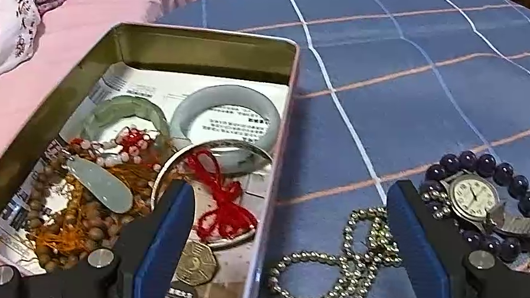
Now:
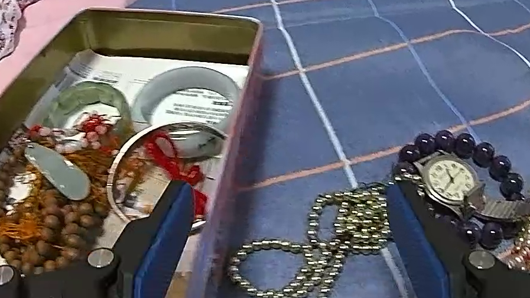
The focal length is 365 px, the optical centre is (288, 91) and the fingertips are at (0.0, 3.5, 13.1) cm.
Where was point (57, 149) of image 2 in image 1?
[98, 162]
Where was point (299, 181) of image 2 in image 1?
[334, 197]
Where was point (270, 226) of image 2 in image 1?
[307, 240]
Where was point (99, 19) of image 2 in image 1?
[133, 33]
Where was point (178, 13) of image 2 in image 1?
[212, 31]
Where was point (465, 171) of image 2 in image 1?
[487, 190]
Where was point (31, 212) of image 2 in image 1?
[73, 224]
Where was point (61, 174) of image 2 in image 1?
[103, 186]
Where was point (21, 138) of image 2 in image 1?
[57, 148]
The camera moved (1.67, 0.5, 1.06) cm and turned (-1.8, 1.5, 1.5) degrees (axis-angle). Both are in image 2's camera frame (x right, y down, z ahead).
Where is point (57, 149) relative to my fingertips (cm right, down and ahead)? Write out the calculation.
In image 1: (98, 162)
Lens distortion: too large to triangulate
Depth: about 17.0 cm
Right of the camera: about -12.7 cm
Down from the camera: about 3.2 cm
Offset = (right, down, depth) - fingertips = (-12.7, 3.2, 17.0) - (0.0, 3.5, 13.1) = (-12.7, -0.3, 3.9) cm
Would closing now pinch that exact spot? no
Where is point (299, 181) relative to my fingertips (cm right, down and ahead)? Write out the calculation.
In image 1: (334, 197)
Lens distortion: small
With the camera's turn undone = (334, 197) rotated by (1.8, -1.5, -1.5) degrees = (327, 183)
Parallax in x = 327 - 299 = 28 px
Pixels from centre = 327 - 288 = 39 px
Depth = (focal length * move right - pixels from centre * move ahead) / parallax = (365 * 1.67 - 39 * 1.06) / 28 = (609.55 - 41.34) / 28 = 568.21 / 28 = 20.3 cm
Right of the camera = (x - centre x) * depth / focal length = (299 - 288) * 20.3 / 365 = 0.6 cm
Down from the camera = (y - centre y) * depth / focal length = (181 - 91) * 20.3 / 365 = 5.0 cm
Offset = (right, down, depth) - fingertips = (0.6, 5.0, 20.3) - (0.0, 3.5, 13.1) = (0.6, 1.5, 7.2) cm
Would closing now pinch that exact spot? no
